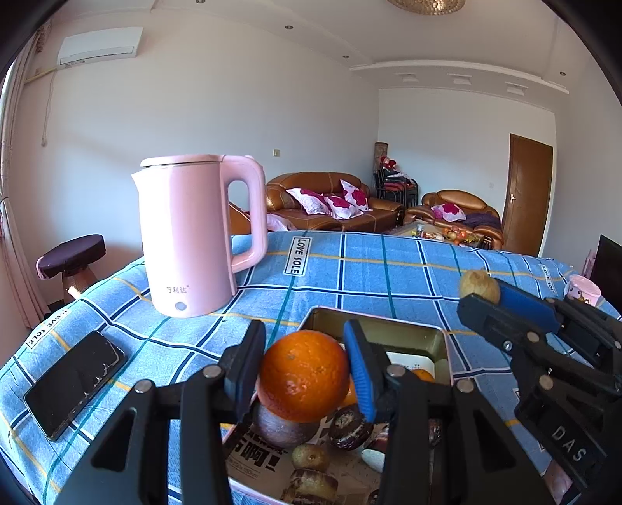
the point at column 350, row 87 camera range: 310 cm.
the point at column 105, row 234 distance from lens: 148 cm.
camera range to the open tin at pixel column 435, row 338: 22 cm.
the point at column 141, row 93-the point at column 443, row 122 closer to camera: The point at column 141, row 93.
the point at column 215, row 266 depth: 31 cm.
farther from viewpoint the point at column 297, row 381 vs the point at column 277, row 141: The point at column 277, row 141.
